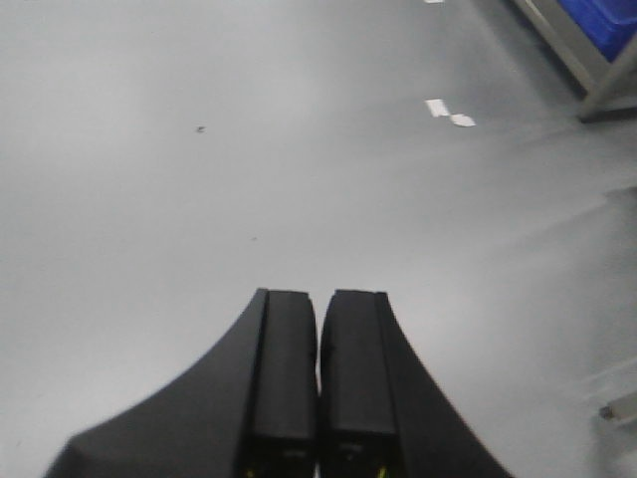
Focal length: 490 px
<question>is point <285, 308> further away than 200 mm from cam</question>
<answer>No.</answer>
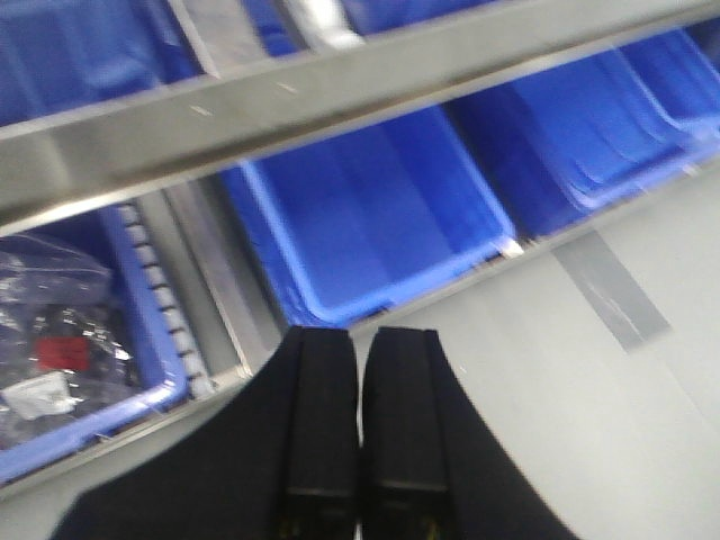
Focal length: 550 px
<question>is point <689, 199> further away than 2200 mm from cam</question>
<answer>No.</answer>
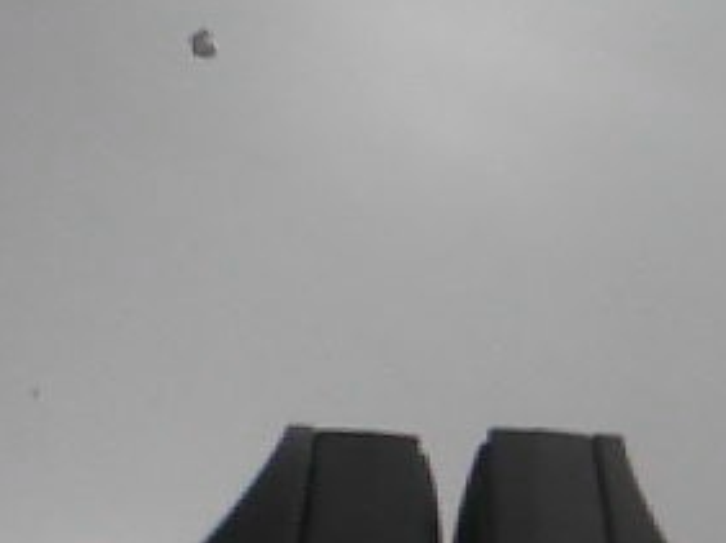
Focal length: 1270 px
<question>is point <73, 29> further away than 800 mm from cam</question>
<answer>Yes.</answer>
